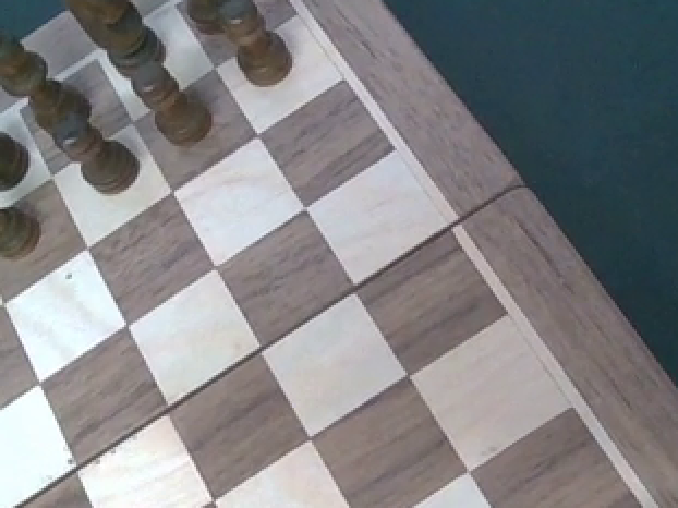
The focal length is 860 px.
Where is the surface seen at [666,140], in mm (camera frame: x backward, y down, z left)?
(-253, -34, -98)

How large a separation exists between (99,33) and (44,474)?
5.04 inches

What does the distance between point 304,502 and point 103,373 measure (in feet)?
0.232

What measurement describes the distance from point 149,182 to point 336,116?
6.0cm

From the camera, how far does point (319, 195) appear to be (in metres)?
0.247

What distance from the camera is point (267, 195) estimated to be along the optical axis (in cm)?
25.2

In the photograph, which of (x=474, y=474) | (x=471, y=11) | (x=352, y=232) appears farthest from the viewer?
(x=471, y=11)

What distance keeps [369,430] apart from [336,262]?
48mm

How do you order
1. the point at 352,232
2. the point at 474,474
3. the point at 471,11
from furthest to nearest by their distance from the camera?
the point at 471,11, the point at 352,232, the point at 474,474

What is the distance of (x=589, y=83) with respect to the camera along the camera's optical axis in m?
0.266

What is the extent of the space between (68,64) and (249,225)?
91mm

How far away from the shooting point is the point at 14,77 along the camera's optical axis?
0.837 ft

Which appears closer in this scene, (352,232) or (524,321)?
(524,321)

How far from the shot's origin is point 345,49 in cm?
26.4

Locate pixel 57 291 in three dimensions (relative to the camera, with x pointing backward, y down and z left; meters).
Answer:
(-0.258, 0.011, 0.083)

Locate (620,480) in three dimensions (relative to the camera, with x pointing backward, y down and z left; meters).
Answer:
(-0.198, 0.055, -0.068)

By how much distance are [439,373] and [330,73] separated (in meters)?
0.099

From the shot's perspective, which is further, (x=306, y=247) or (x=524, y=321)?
(x=306, y=247)

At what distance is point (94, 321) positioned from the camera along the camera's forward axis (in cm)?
25.1

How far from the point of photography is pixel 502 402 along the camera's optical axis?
213 mm

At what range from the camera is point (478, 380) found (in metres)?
0.216

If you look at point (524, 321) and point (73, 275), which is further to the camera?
point (73, 275)

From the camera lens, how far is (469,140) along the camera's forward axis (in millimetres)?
242
